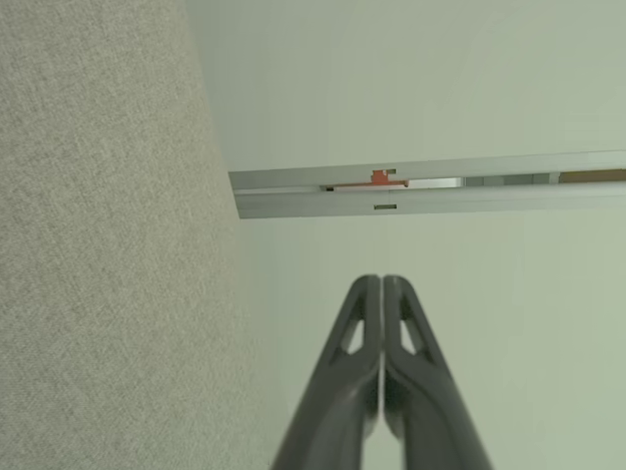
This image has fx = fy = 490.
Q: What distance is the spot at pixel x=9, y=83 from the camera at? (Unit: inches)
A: 7.7
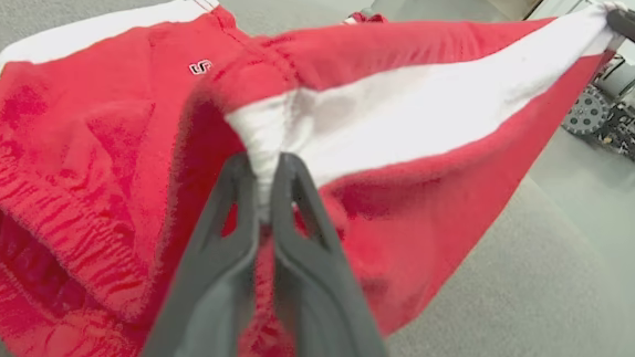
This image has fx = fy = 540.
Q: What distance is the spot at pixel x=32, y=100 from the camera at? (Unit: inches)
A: 8.6
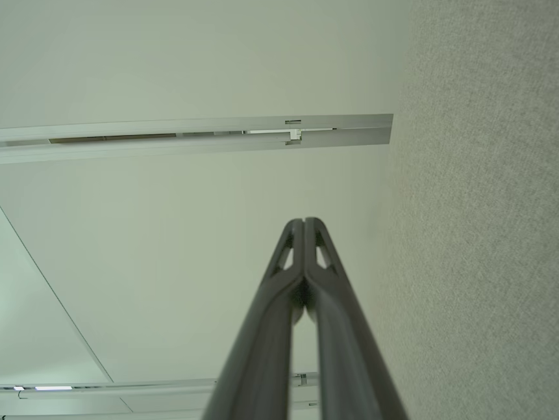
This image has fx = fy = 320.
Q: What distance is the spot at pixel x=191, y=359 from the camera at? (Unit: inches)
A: 49.2
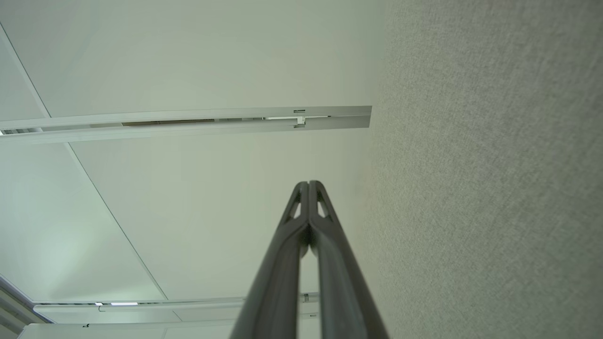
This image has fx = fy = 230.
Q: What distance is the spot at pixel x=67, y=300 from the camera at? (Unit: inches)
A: 48.3
